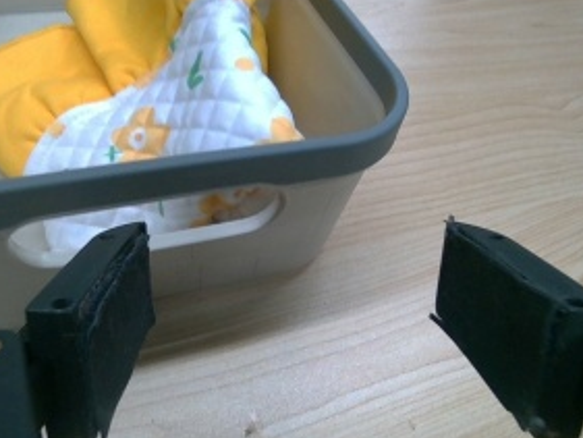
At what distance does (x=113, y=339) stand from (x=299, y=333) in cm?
13.0

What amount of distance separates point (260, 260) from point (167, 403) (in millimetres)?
67

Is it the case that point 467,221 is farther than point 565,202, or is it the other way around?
point 565,202

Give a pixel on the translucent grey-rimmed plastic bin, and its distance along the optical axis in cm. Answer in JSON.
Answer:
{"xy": [121, 179], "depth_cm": 11.8}

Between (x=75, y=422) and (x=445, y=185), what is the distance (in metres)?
0.245

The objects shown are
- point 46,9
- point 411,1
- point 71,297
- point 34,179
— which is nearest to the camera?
point 71,297

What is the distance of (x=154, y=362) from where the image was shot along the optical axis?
0.177 meters

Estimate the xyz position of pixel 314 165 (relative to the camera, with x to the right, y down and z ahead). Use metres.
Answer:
(0.007, -0.017, 0.142)

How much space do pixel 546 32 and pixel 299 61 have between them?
30.8cm

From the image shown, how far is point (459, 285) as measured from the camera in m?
0.096

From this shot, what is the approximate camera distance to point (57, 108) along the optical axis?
0.646 feet

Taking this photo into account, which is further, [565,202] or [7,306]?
[565,202]

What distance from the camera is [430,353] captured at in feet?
0.667

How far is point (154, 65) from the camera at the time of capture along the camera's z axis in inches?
8.09

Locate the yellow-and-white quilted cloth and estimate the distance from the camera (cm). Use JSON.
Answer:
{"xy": [152, 113], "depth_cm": 18.7}

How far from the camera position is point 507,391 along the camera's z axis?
0.272 ft

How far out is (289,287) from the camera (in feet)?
0.690

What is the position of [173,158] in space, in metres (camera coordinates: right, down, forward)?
(-0.033, -0.017, 0.123)

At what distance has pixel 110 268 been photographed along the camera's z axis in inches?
3.08
